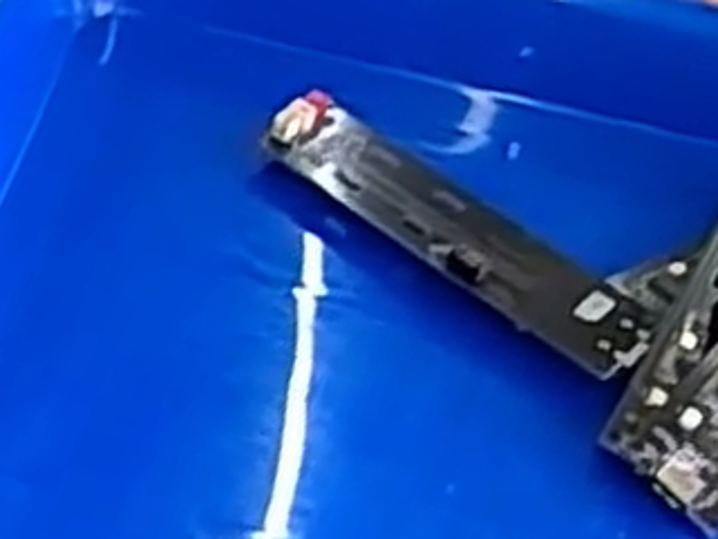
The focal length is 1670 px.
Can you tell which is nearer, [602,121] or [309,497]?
[309,497]

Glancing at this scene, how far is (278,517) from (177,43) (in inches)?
5.53

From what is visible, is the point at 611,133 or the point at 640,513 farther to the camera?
the point at 611,133

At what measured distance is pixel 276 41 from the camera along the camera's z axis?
0.389 metres

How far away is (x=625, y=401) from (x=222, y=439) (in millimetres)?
79

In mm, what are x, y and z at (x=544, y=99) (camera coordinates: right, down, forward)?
(43, -39, 390)

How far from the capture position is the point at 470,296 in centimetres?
34.1

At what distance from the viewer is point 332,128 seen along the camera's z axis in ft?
1.195

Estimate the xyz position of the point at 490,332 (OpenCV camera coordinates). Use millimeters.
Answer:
(27, 13, 339)

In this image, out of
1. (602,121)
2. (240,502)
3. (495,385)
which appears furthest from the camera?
(602,121)

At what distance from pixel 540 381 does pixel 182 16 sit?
126mm

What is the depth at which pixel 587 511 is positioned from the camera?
314mm

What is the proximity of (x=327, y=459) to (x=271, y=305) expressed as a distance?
39 millimetres

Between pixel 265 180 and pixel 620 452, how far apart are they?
0.320 feet

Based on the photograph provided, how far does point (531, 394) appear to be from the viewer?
33.0cm

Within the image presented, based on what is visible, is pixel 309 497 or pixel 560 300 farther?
pixel 560 300

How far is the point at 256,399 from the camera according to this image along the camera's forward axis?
0.316 metres

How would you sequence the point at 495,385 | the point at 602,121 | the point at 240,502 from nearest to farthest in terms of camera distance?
the point at 240,502
the point at 495,385
the point at 602,121

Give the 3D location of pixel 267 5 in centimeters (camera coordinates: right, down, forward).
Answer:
(-2.1, -6.1, 38.5)

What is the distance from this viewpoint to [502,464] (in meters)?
0.317

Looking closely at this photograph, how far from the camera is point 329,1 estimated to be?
15.08 inches

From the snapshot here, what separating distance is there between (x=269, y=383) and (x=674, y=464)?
0.255 ft

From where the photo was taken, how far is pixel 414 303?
0.343 m
